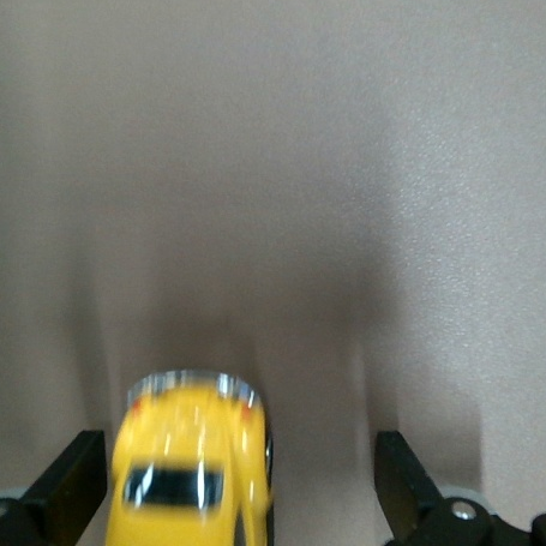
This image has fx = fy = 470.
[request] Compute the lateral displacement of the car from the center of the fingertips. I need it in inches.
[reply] 0.4 inches to the left
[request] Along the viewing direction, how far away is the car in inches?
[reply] approx. 4.7 inches
